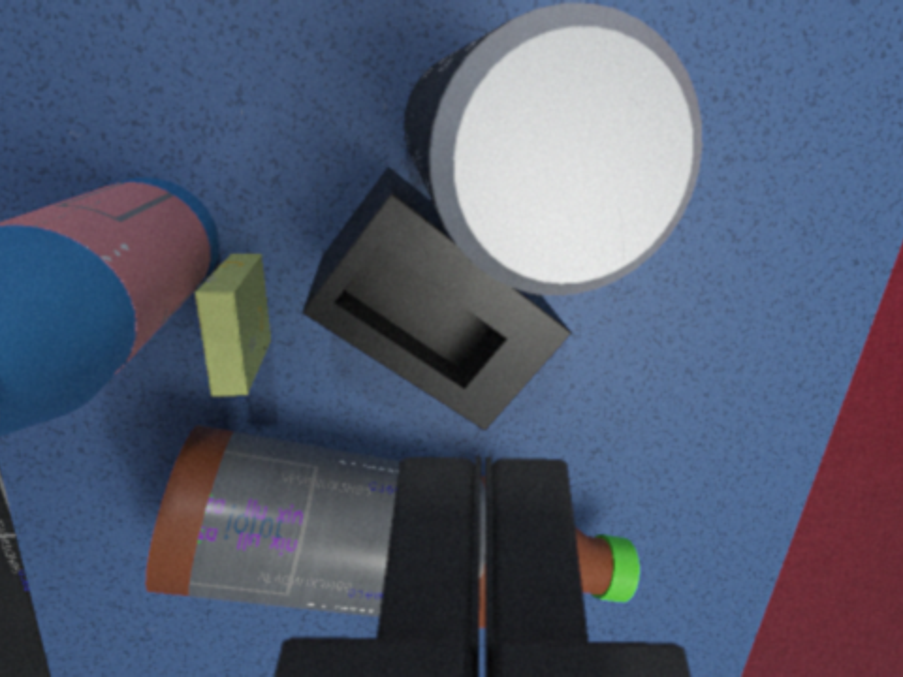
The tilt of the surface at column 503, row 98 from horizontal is 0°.
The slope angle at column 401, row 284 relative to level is 0°.
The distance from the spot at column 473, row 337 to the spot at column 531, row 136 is 11.1 cm.
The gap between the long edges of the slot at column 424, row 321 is 2.3 cm.
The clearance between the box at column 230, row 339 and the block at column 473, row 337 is 2.3 cm.
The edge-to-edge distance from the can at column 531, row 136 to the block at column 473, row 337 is 0.6 cm.
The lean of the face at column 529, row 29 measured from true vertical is 46°.
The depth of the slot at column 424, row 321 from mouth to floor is 1.8 cm.
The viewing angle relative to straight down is 23°.
